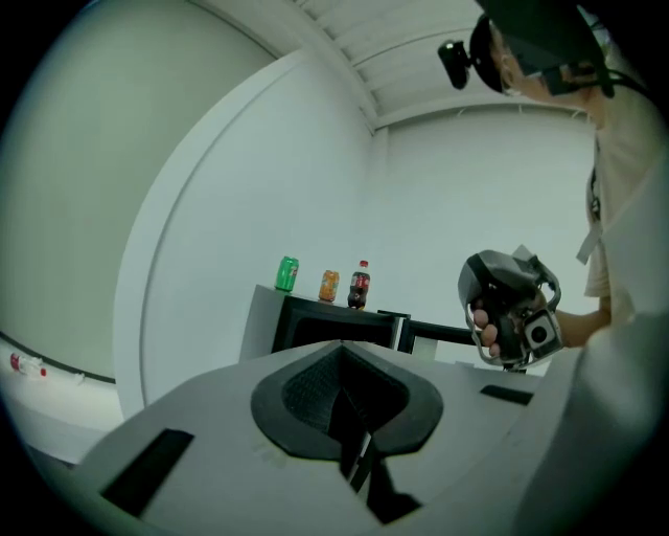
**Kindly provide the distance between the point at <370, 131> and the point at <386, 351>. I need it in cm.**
184.4 cm

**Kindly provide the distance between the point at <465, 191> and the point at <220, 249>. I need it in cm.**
136.2 cm

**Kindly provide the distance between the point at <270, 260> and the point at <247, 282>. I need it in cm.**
12.8 cm

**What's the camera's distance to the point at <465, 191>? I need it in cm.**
81.1 cm

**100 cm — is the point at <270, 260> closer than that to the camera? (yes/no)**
yes

